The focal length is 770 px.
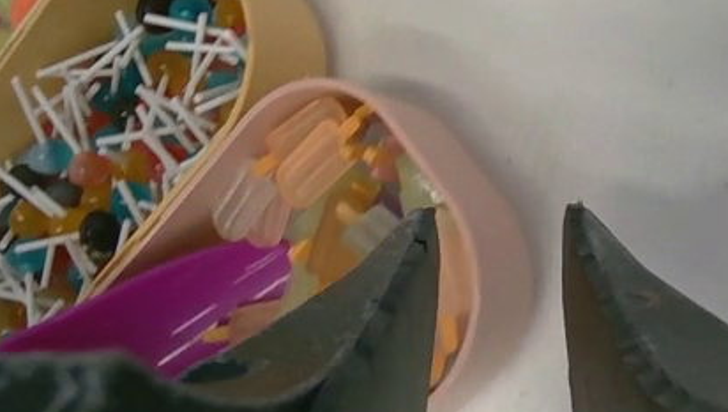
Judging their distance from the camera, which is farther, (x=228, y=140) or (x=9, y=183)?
(x=9, y=183)

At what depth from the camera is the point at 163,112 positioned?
0.280 meters

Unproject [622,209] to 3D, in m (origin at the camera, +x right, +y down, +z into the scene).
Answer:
(0.073, 0.001, 0.208)

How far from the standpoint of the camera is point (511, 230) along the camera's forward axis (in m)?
0.217

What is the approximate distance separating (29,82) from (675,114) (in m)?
0.244

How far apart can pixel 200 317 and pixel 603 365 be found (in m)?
0.190

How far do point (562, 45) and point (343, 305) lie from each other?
0.148m

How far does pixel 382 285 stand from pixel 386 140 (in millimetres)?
110

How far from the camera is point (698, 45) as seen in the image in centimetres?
19.5

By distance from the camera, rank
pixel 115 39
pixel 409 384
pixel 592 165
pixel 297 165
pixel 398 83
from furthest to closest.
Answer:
pixel 115 39 → pixel 398 83 → pixel 297 165 → pixel 592 165 → pixel 409 384

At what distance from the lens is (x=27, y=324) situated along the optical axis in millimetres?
326

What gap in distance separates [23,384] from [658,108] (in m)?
0.193

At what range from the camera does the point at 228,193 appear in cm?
25.1

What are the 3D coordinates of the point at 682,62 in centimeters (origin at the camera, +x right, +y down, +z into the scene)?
(8.8, -3.9, 19.8)

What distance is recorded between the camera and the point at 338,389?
69mm

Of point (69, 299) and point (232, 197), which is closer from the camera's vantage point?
point (232, 197)

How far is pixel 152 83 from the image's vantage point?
11.76 inches

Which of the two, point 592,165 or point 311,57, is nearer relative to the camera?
point 592,165

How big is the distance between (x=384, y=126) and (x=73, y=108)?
0.147 m

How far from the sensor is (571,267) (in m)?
0.123

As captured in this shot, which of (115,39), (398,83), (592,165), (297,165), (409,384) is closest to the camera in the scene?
(409,384)

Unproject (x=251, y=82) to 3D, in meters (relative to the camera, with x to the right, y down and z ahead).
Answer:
(-0.032, -0.037, 0.234)

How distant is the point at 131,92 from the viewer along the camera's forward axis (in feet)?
1.002
